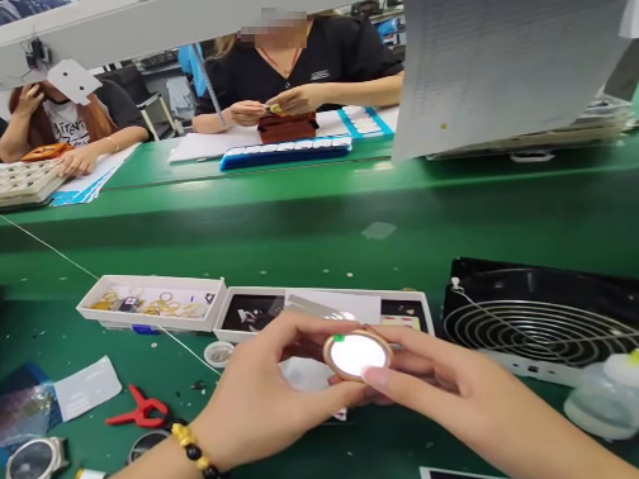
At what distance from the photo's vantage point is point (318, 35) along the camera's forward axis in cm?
91.8

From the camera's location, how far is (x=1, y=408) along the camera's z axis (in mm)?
366

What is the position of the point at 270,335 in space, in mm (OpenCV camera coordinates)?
(-35, 87, 284)

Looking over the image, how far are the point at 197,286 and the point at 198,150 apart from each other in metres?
0.577

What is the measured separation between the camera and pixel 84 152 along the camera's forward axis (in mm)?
893

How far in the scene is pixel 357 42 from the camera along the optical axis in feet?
2.967

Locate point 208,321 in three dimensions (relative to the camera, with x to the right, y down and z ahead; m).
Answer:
(-0.118, 0.117, 0.422)

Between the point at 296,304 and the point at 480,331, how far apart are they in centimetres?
16.5

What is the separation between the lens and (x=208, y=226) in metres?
1.130

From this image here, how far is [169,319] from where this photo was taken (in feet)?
1.410

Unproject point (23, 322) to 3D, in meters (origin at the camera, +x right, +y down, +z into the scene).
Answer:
(-0.395, 0.156, 0.464)

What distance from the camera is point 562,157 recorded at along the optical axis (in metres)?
0.727

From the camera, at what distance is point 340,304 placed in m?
0.447

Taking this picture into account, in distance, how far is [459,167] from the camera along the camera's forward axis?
0.752 metres
